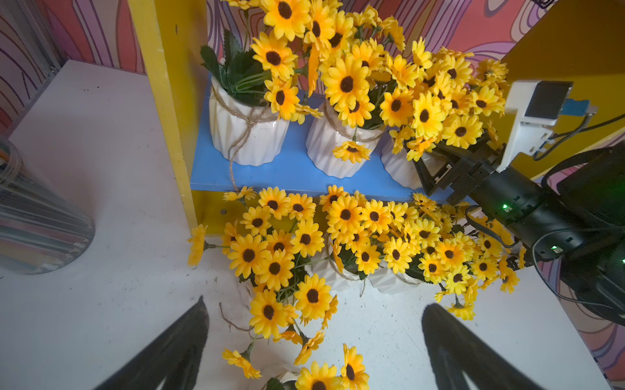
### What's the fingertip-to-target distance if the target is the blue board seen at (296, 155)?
Around 232 mm

